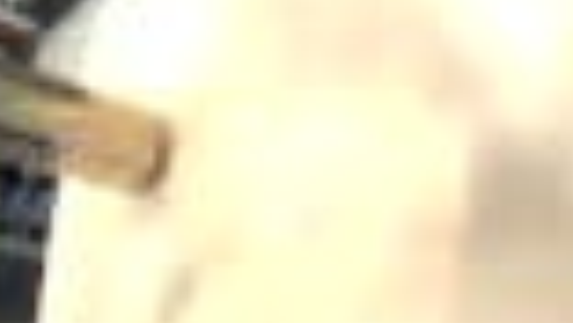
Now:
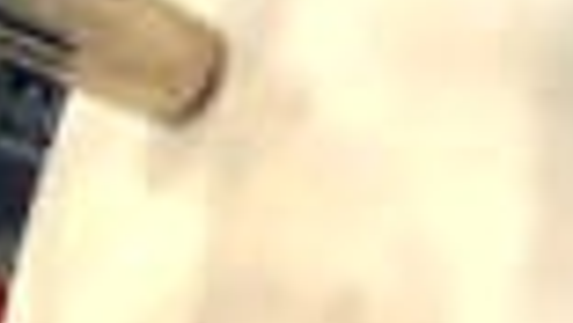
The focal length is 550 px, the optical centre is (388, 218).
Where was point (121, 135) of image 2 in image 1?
[106, 208]
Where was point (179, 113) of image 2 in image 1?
[145, 176]
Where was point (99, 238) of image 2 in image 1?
[102, 277]
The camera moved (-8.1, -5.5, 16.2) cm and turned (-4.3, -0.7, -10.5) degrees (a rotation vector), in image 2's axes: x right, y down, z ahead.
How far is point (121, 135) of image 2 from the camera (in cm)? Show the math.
Same point in image 1: (106, 208)
Lens distortion: too large to triangulate
Depth by eye ≈ 47.2 cm
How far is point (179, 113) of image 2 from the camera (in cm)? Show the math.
Same point in image 1: (145, 176)
Lens distortion: too large to triangulate
Depth by eye ≈ 41.5 cm
